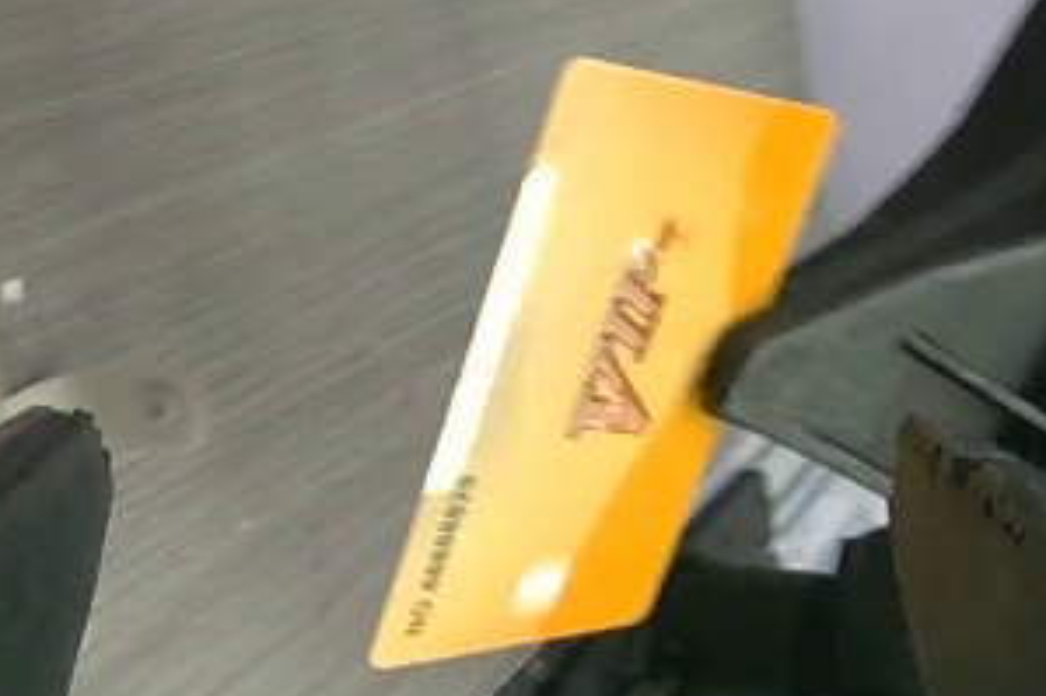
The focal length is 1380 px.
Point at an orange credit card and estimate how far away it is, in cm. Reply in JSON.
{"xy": [666, 197], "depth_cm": 17.7}
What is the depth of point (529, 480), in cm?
18.3
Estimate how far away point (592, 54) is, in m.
0.540
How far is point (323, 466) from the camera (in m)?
0.400
